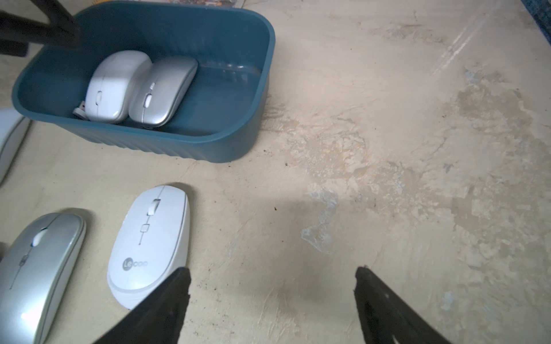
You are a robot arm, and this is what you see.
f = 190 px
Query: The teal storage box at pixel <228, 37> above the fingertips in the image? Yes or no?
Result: Yes.
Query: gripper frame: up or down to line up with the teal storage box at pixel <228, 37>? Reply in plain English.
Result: In the tool frame, the vertical direction toward the teal storage box at pixel <228, 37> is up.
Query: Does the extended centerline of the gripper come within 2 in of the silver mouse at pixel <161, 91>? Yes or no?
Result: No
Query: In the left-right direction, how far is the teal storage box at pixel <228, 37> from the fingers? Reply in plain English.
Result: The horizontal offset in the image from the tool tip to the teal storage box at pixel <228, 37> is 2 in left.
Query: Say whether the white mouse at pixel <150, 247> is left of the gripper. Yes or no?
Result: Yes
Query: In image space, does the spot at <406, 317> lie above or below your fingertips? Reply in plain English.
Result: The spot at <406, 317> appears below the fingertips in the photo.
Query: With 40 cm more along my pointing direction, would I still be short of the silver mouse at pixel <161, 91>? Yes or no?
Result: No
